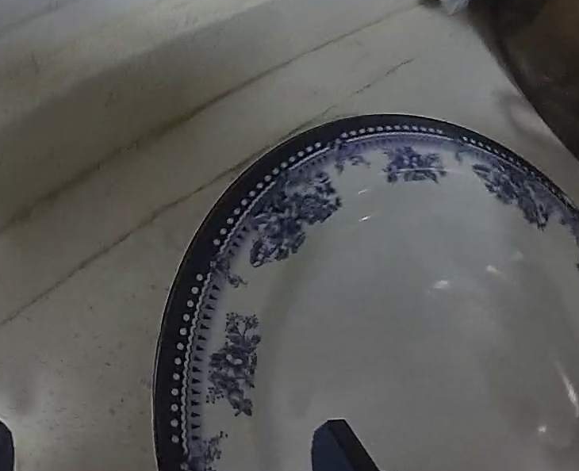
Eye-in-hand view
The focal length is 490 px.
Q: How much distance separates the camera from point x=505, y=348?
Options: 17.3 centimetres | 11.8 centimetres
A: 17.3 centimetres
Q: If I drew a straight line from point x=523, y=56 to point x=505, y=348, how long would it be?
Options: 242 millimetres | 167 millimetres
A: 167 millimetres
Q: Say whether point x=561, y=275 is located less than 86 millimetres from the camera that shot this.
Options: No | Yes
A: No
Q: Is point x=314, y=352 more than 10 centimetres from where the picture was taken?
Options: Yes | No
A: Yes
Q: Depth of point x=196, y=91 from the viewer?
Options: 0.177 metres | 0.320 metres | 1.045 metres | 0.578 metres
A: 0.177 metres
